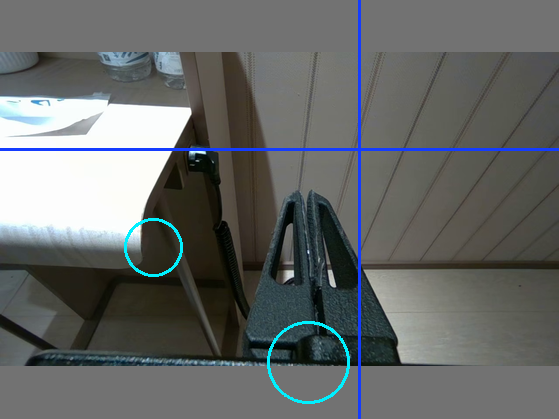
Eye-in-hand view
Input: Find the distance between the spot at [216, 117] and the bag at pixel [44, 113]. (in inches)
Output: 8.7
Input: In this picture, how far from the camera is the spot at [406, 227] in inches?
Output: 35.7
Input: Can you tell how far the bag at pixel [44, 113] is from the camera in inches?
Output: 12.8
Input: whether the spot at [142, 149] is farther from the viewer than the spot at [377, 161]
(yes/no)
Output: No
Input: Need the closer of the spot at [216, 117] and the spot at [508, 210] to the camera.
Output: spot at [216, 117]
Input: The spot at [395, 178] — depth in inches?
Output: 29.6
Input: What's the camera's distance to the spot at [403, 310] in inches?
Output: 37.7
